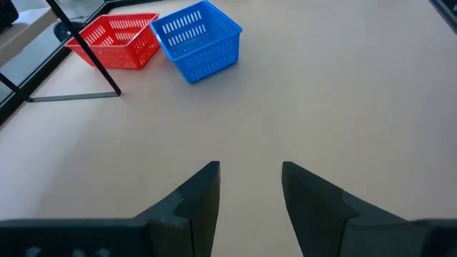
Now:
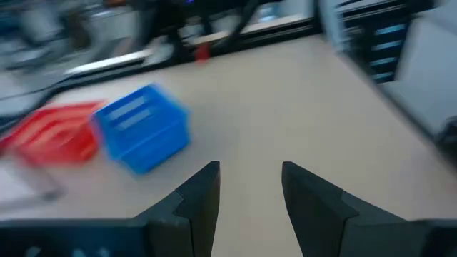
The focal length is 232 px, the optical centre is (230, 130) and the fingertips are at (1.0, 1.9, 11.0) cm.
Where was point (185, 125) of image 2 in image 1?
[236, 42]
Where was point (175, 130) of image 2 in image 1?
[228, 44]
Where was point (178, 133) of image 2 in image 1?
[231, 47]
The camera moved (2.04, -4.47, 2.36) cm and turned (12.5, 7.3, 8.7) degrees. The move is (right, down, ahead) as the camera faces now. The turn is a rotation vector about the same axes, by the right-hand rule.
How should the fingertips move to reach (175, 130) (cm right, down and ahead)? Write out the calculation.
Match in image 1: (228, 44)
Lens distortion: small
Without the rotation = (228, 44) rotated by (-12.5, -7.3, -8.7) degrees = (190, 101)
Shift in y = 101 - 130 = -29 px
Pixels from centre = 101 - 130 = -29 px
Depth = (focal length * move down - pixels from centre * move ahead) / shift = (232 * (-4.47) - (-29) * 2.36) / (-29) = (-1037.04 - (-68.44)) / (-29) = -968.6 / (-29) = 33.4 cm
Right of the camera = (x - centre x) * depth / focal length = (175 - 230) * 33.4 / 232 = -7.9 cm
Down from the camera = (y - centre y) * depth / focal length = (130 - 130) * 33.4 / 232 = 0.0 cm
Offset = (right, down, depth) - fingertips = (-7.9, 0.0, 33.4) - (1.0, 1.9, 11.0) = (-8.9, -1.9, 22.4) cm
Would closing now pinch that exact spot? no
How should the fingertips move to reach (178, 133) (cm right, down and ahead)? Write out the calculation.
Match in image 1: (231, 47)
Lens distortion: small
Without the rotation = (231, 47) rotated by (-12.5, -7.3, -8.7) degrees = (194, 103)
Shift in y = 103 - 133 = -30 px
Pixels from centre = 103 - 130 = -27 px
Depth = (focal length * move down - pixels from centre * move ahead) / shift = (232 * (-4.47) - (-27) * 2.36) / (-30) = (-1037.04 - (-63.72)) / (-30) = -973.32 / (-30) = 32.4 cm
Right of the camera = (x - centre x) * depth / focal length = (178 - 230) * 32.4 / 232 = -7.3 cm
Down from the camera = (y - centre y) * depth / focal length = (133 - 130) * 32.4 / 232 = 0.4 cm
Offset = (right, down, depth) - fingertips = (-7.3, 0.4, 32.4) - (1.0, 1.9, 11.0) = (-8.3, -1.5, 21.4) cm
Would closing now pinch that exact spot? no
